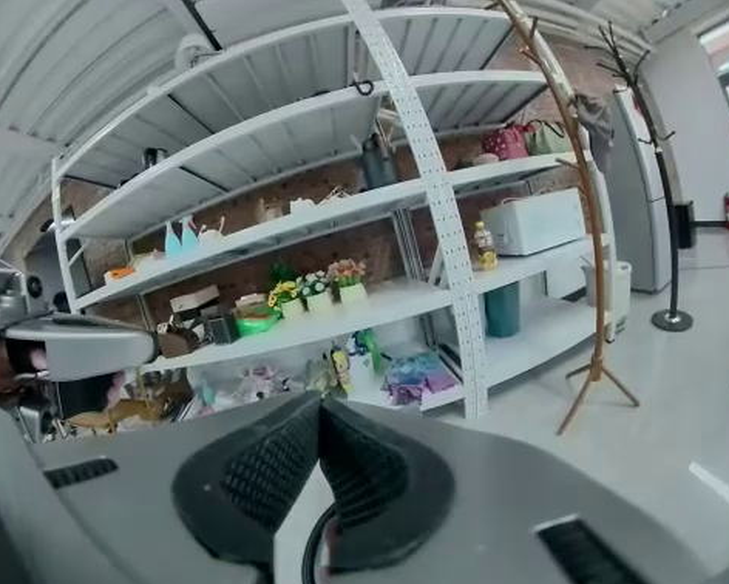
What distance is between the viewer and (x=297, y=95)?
44.02 inches

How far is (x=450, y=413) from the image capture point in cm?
104.3

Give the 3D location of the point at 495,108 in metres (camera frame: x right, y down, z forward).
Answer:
(0.828, -1.079, 1.129)

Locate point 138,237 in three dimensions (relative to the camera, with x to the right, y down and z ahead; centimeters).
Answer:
(-165.9, -40.3, 122.9)

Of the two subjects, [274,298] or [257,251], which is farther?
[257,251]

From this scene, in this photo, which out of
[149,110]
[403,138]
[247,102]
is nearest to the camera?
[149,110]

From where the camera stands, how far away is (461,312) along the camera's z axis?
894mm

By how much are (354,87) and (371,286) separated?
3.308 feet

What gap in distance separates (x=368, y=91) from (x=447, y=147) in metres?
0.91

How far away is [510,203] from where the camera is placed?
0.96 m

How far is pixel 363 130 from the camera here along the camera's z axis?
1.06 m

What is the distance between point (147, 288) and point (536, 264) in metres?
2.26

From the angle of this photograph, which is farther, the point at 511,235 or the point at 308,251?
the point at 308,251

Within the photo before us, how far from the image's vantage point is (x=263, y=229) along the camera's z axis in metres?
0.77

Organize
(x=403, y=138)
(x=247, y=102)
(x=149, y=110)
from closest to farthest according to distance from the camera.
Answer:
(x=149, y=110), (x=247, y=102), (x=403, y=138)

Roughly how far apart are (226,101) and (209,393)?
167.2 cm

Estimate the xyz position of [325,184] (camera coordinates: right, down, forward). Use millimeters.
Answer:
(-236, -678, 1376)

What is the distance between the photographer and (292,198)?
1371 mm

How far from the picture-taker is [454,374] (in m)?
1.14

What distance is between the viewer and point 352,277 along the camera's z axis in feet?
3.52

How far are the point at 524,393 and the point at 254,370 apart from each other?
1510 mm

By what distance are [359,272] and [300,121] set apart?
705 millimetres

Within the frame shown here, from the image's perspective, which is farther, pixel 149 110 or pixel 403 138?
pixel 403 138
